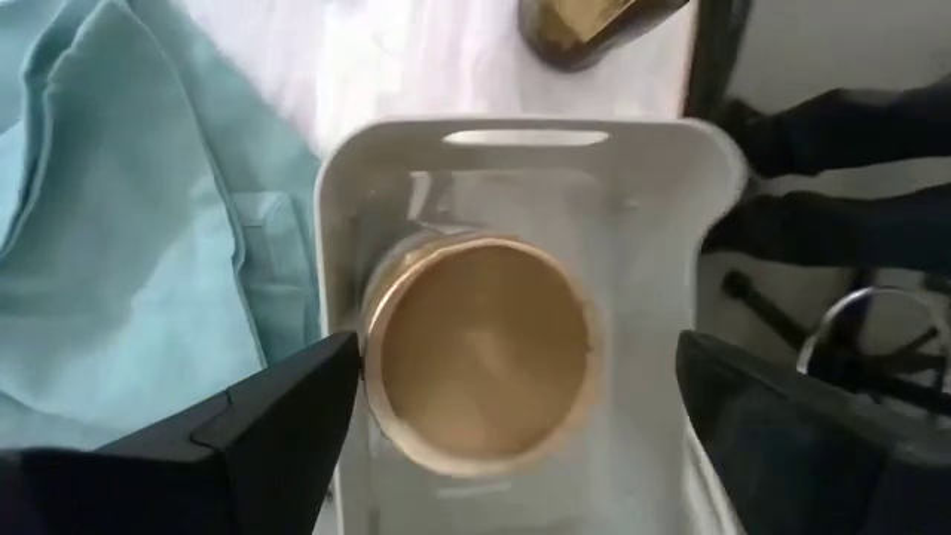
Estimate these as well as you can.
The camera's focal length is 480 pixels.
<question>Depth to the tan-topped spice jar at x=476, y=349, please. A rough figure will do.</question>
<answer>0.12 m</answer>
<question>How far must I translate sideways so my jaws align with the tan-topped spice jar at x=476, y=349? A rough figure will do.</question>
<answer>Left 0.01 m</answer>
